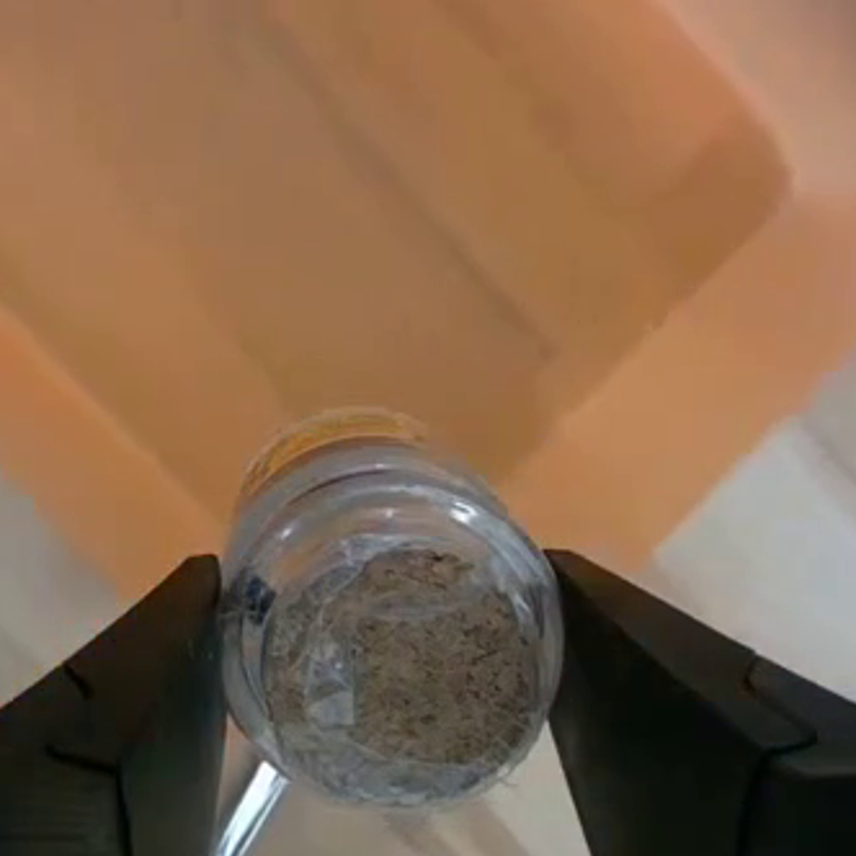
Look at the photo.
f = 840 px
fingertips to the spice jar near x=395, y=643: 0.021 metres
